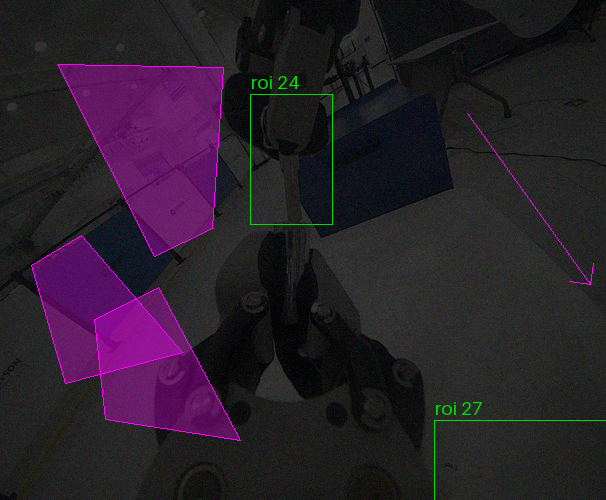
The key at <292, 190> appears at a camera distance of 12 cm.
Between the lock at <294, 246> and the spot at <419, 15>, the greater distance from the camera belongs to the spot at <419, 15>.
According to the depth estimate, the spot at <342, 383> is 7 cm from the camera.
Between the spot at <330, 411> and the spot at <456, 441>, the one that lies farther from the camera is the spot at <456, 441>.
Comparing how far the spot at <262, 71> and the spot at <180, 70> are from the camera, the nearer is the spot at <262, 71>.
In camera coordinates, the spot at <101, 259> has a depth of 266 cm.
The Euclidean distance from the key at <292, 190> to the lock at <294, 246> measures 3 cm.
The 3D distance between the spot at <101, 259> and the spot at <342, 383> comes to 346 cm.
